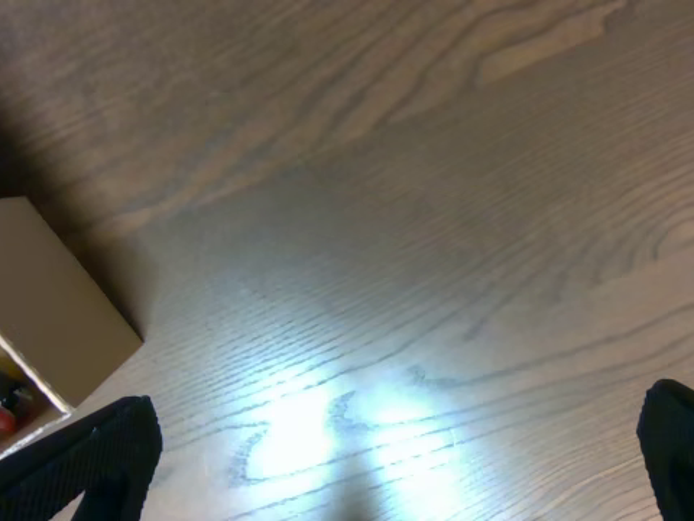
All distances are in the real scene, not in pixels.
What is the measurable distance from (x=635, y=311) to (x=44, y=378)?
16.36 inches

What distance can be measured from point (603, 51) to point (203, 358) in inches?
14.91

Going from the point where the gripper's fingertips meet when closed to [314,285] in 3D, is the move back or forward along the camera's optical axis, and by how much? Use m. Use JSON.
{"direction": "forward", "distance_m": 0.267}

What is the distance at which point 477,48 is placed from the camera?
325 millimetres

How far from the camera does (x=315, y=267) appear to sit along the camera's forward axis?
35.9 cm

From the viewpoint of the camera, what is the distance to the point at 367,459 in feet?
1.292

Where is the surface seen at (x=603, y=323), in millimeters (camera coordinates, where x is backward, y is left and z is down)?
(-369, -211, 52)

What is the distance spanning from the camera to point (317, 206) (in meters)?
0.349

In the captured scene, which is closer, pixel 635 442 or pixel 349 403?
pixel 635 442

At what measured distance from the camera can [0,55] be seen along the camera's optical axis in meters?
0.329

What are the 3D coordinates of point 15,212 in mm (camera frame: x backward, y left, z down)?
(-331, 221, -33)

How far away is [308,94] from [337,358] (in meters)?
0.199

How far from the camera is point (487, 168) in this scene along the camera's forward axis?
1.125 feet

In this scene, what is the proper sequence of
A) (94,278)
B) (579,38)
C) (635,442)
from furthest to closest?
(94,278)
(579,38)
(635,442)

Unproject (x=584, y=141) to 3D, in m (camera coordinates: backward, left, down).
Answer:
(-0.338, -0.179, -0.090)

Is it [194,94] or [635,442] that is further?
[194,94]

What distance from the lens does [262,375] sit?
1.238 feet

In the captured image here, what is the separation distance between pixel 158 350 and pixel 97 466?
0.325 m

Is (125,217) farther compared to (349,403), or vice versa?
(349,403)

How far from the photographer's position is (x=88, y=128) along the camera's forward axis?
33.8 centimetres

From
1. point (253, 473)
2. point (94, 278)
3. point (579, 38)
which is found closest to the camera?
point (579, 38)

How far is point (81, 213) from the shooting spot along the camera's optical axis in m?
0.351

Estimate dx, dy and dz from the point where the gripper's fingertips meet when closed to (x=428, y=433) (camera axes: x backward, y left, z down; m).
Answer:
(-0.295, -0.061, 0.111)

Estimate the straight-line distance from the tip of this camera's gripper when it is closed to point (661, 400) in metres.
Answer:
0.051

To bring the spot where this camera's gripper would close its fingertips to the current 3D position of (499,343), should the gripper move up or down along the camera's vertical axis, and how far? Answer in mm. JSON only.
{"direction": "down", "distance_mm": 33}

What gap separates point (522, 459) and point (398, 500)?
113 mm

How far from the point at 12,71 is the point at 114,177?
0.299 ft
